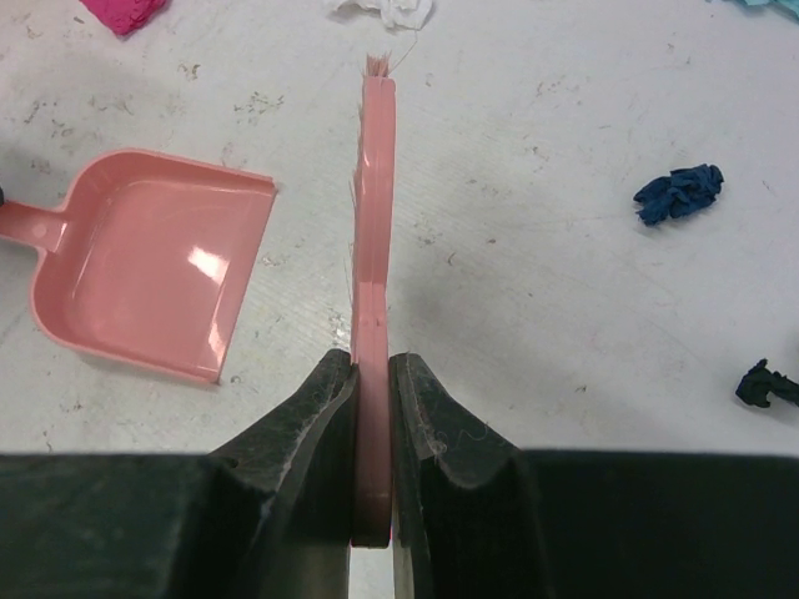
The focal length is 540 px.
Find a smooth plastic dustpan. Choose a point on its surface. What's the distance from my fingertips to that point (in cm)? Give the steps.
Where the fingertips would meet: pixel (372, 365), depth ≈ 14.9 cm
Smooth plastic dustpan: pixel (146, 242), depth ≈ 37.6 cm
Forward = object depth - fingertip depth = 37.6 - 14.9 = 22.7 cm
Right of the fingertips ≈ -16.1 cm
Down from the fingertips ≈ -5.7 cm
Distance = sqrt(forward^2 + right^2 + down^2) = sqrt(22.7^2 + (-16.1)^2 + (-5.7)^2) = 28.4 cm
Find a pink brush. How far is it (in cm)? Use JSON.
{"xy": [373, 175], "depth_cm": 16.3}
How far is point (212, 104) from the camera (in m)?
0.41
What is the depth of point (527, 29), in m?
0.40
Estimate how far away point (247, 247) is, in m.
0.37
